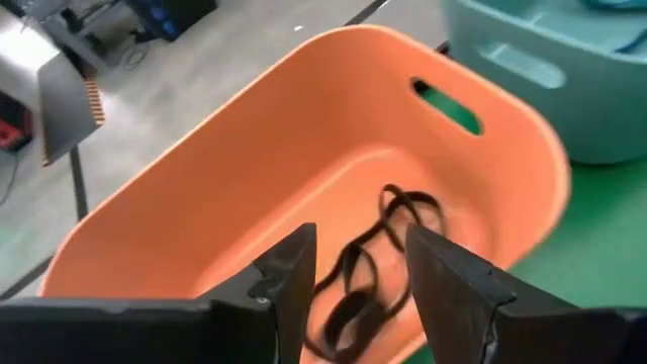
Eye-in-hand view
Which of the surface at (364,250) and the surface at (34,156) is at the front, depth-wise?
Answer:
the surface at (364,250)
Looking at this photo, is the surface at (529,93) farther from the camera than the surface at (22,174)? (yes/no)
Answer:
no
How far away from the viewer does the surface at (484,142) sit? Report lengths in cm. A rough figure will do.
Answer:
around 19 cm
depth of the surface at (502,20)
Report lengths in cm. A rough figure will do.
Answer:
around 18 cm
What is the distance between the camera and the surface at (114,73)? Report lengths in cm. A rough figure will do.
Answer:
around 234 cm
